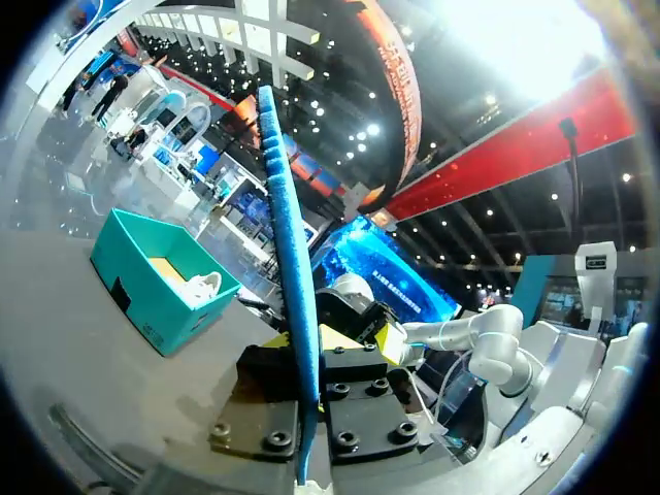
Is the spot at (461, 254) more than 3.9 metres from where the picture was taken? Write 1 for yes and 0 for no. 1
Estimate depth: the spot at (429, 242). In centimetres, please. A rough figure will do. 713 centimetres
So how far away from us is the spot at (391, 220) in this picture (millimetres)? 6890 millimetres
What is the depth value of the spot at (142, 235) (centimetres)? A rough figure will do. 45 centimetres
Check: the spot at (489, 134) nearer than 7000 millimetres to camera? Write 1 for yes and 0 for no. 1
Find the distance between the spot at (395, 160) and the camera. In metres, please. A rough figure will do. 5.15 metres
